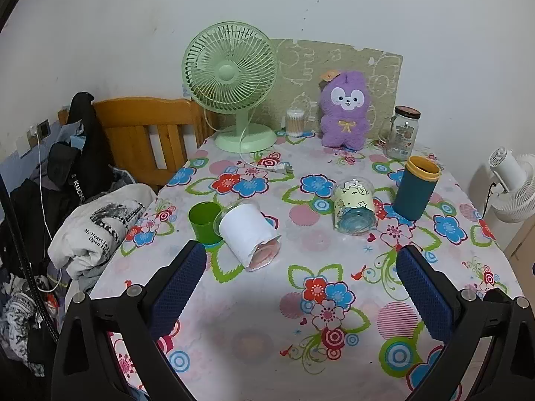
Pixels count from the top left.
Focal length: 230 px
the purple plush toy at (345, 96) width (millimetres): 124
front-most of the green cup at (203, 213), the purple plush toy at (345, 96): green cup
the purple plush toy at (345, 96) to the green cup at (203, 213) dist (millimetres): 462
